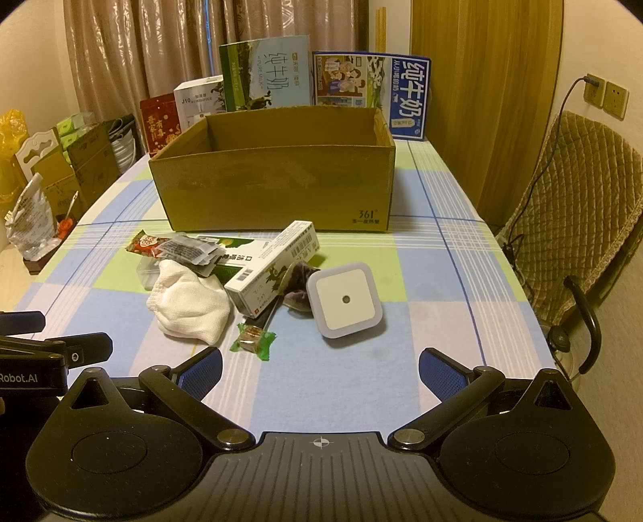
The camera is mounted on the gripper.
> I'm wondering how far the long white carton at <277, 265> is from the surface at <362, 212>. Roughly is fine. Say it as you would aloud.
Six inches
> Say the depth of the square white night light at <346, 299>. Roughly is fine. Say it as you would aloud.
Eleven inches
> i need the depth for the green-wrapped candy at <253, 339>
Roughly is fine. Say it as you would aloud.
Eleven inches
> What is the direct line distance between the white knitted cloth at <189, 301> and the green-wrapped candy at <253, 339>? Roughly is fine. Say it as you would aloud.
Three inches
> in the picture how much farther away the open cardboard box at <277, 193> is than the surface at <127, 441>
Roughly is fine. Say it as you would aloud.
Thirteen inches
